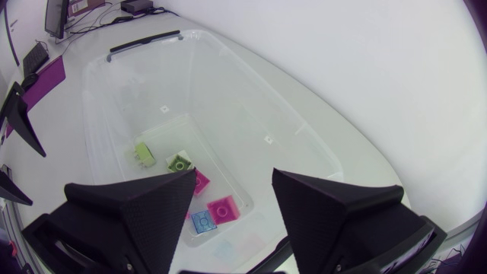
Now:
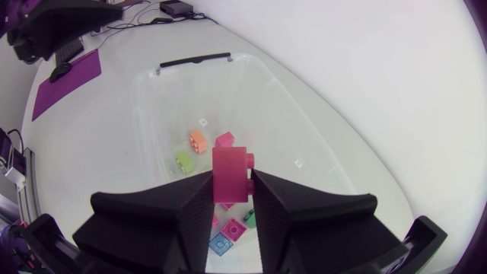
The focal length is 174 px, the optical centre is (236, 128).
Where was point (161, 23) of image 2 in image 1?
[122, 21]
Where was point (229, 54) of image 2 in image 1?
[178, 31]
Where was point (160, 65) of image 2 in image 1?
[110, 51]
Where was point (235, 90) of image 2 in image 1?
[190, 69]
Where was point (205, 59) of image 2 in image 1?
[153, 39]
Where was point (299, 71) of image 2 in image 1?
[262, 51]
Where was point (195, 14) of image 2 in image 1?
[155, 9]
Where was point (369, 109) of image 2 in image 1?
[338, 80]
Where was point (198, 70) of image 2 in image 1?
[148, 51]
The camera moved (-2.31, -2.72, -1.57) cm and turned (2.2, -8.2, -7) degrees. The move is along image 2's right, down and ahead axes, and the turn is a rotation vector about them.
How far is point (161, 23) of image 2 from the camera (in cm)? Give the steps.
Same point in image 1: (122, 21)
Lens distortion: too large to triangulate
Depth ≈ 68.5 cm
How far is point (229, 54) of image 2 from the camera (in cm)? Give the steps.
Same point in image 1: (178, 31)
Lens distortion: too large to triangulate
Depth ≈ 24.2 cm
